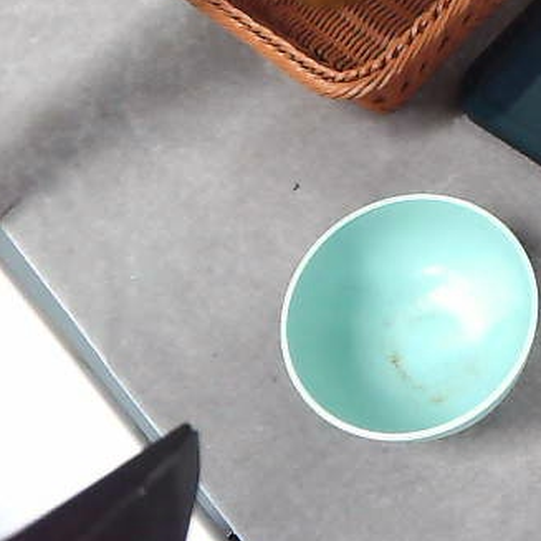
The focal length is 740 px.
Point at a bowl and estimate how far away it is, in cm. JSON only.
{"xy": [411, 303], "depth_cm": 39.4}
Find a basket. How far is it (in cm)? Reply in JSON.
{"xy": [348, 45], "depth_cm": 48.3}
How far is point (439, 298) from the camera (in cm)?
39.4
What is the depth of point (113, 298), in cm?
45.7
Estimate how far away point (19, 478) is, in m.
0.420
